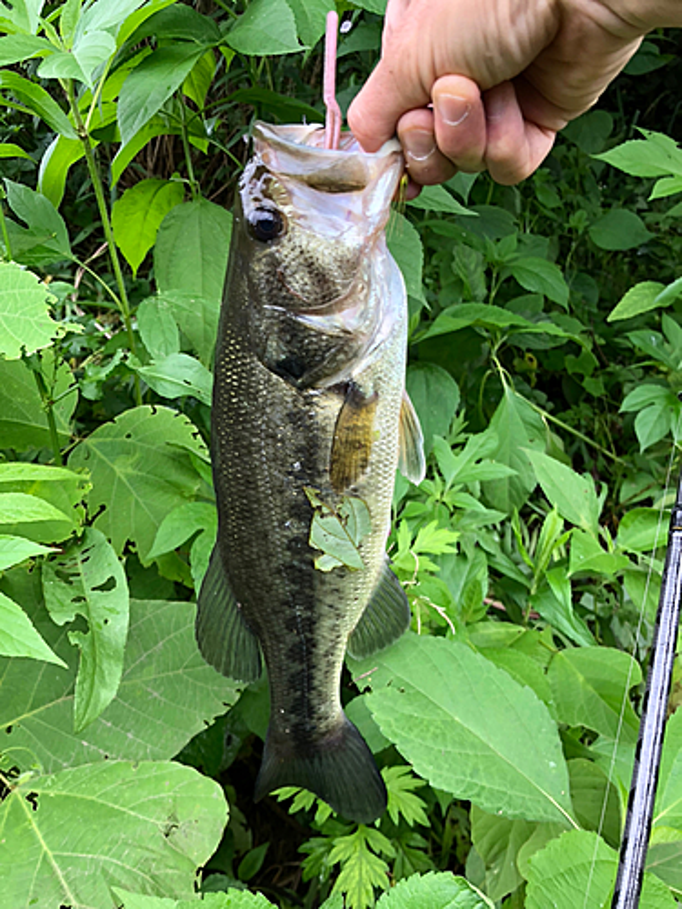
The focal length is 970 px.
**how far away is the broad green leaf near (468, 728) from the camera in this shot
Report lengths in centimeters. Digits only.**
53.1

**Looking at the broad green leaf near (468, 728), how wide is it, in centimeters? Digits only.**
7.3

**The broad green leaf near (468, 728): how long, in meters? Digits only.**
0.140

